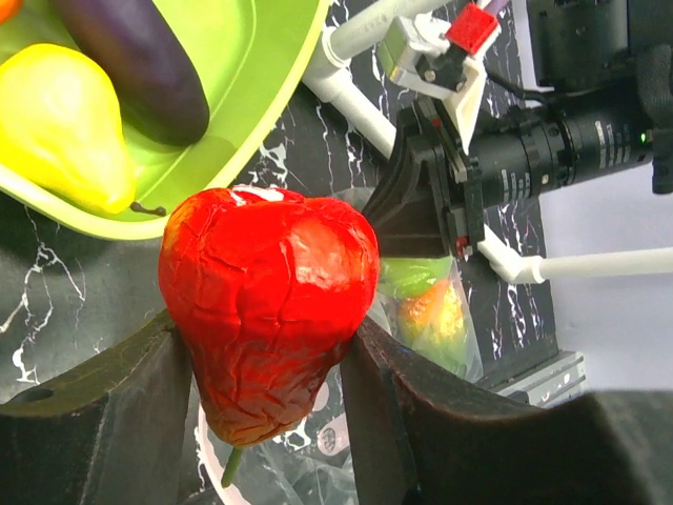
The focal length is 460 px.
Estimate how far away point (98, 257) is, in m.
0.285
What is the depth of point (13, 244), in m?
0.257
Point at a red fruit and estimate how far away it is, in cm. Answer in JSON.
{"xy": [267, 262], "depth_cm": 10.2}
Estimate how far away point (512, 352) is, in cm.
59.6
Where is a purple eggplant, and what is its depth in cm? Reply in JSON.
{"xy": [119, 28], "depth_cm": 23.4}
